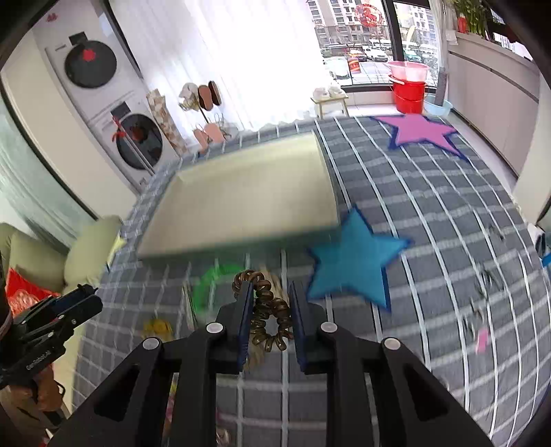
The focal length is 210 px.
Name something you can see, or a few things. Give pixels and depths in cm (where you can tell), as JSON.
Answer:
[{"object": "green bracelet", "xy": [203, 289]}, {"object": "empty green-walled tray", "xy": [241, 196], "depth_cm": 31.7}, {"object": "brown spiral hair tie", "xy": [265, 319]}, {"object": "blue star", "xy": [354, 258], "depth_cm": 20.6}, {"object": "pink star", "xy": [420, 129], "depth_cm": 29.9}]

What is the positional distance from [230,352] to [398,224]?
223 millimetres

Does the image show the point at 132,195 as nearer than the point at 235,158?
No

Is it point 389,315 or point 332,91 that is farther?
point 332,91

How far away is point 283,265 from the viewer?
0.744ft

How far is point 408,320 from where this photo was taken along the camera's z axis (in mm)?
150

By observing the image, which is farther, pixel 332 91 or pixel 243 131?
pixel 243 131

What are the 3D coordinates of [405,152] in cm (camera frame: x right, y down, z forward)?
(21.9, -13.3, 27.3)

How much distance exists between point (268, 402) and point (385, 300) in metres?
0.14

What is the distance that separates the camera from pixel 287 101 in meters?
1.56

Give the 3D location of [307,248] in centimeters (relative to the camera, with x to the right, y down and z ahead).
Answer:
(4.1, 1.5, 23.0)

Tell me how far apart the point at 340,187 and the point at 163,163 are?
1760 mm

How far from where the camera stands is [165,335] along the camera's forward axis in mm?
213

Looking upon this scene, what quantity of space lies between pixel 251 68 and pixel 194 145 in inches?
38.59

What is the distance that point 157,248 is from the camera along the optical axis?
307 mm

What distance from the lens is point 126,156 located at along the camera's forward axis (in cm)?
119.9

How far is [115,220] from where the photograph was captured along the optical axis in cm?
59.9

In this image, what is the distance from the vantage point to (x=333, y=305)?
0.606 ft
